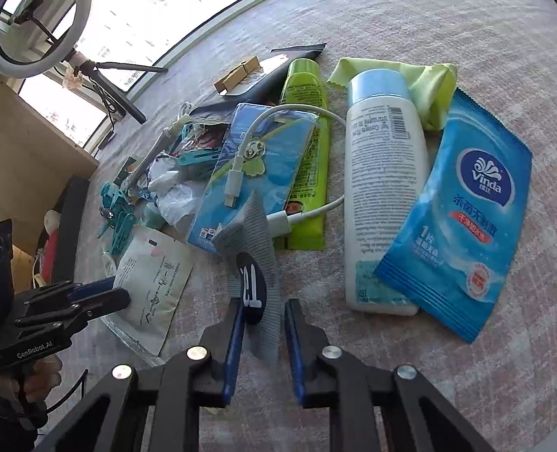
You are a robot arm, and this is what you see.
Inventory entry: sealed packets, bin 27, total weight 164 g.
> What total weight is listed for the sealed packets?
164 g
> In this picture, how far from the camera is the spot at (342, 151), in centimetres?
15.7 centimetres.
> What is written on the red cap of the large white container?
The large white container's cap is light blue, not red.
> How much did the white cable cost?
The photo can't show its price.
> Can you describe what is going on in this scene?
A black gripper reaches over a flat grey surface with a cluttered pile of small items on it. The items include packets, a white bottle-like container, a white cable and some crumpled plastic. Other equipment, including a black mechanical part, can be seen at the left edge.
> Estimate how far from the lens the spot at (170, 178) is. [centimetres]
18.5 centimetres.
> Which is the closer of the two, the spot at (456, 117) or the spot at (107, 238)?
The spot at (456, 117).
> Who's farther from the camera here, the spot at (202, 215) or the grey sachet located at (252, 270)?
The spot at (202, 215).
